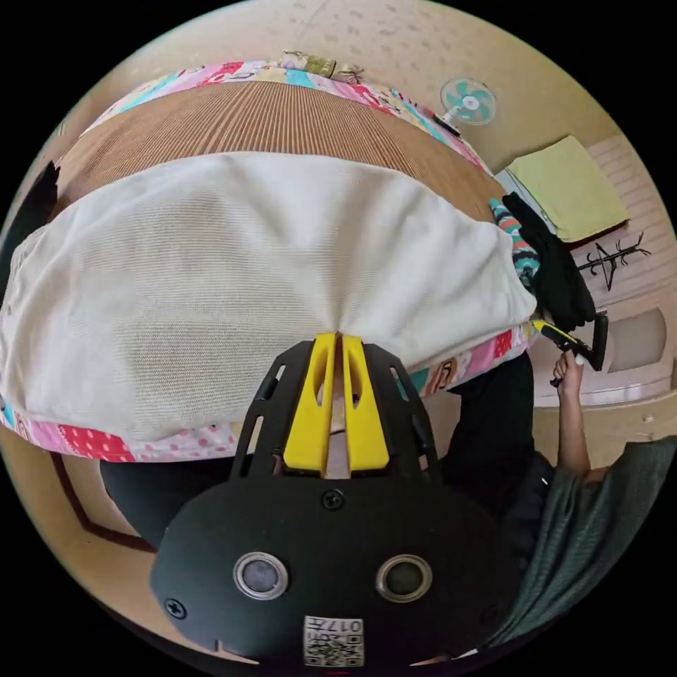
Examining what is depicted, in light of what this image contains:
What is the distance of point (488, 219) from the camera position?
52.8 cm

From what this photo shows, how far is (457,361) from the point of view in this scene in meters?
0.29

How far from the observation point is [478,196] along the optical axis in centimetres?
55.5

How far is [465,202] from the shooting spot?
1.561ft

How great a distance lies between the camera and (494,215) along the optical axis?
53.7 centimetres
